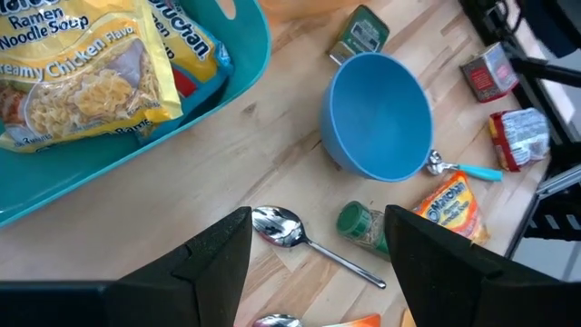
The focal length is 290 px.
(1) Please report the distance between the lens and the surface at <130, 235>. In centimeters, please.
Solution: It's roughly 26.9 cm from the lens.
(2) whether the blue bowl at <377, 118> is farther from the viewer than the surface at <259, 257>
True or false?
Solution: True.
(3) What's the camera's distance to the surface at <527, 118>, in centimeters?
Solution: Around 51.7 cm.
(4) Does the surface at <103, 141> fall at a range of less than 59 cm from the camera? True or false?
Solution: True.
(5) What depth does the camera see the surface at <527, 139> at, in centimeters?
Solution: I'd say 51.3 cm.
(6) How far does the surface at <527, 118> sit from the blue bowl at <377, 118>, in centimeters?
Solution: About 32.6 cm apart.
